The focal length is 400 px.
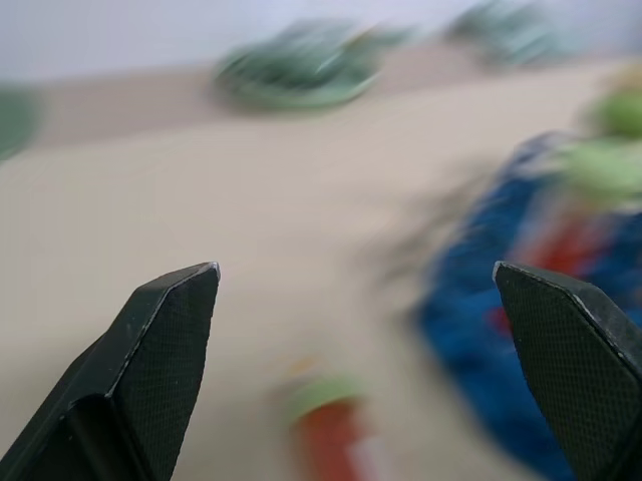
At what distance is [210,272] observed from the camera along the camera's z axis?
94 millimetres

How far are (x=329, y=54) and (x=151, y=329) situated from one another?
469 mm

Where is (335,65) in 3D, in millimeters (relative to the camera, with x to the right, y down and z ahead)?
(17, -203, 464)

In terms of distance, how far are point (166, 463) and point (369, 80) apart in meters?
0.49

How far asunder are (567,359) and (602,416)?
0.036 ft

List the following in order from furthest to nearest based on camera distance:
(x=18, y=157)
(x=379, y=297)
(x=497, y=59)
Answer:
(x=497, y=59) → (x=18, y=157) → (x=379, y=297)

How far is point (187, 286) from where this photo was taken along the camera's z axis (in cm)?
8.1

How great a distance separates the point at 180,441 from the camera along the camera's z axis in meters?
0.07

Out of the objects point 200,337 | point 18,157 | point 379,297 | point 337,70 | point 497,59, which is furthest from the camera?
point 497,59

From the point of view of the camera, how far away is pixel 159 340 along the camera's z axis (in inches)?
2.68

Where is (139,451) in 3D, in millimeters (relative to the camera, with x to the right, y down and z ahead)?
(-28, 33, 61)

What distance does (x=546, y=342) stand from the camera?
0.259 ft

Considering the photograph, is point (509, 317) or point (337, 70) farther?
point (337, 70)

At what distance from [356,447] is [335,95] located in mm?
395

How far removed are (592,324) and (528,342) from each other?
0.071ft

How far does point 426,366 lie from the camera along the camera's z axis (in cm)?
22.0

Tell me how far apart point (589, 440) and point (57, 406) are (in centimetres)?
8.4

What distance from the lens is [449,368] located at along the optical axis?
216 millimetres

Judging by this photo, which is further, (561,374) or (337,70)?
(337,70)

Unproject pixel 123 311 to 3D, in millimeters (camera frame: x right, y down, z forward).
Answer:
(-35, 13, 70)

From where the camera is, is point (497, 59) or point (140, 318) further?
point (497, 59)

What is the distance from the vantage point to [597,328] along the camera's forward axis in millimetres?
65

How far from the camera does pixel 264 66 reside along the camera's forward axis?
46.0 centimetres
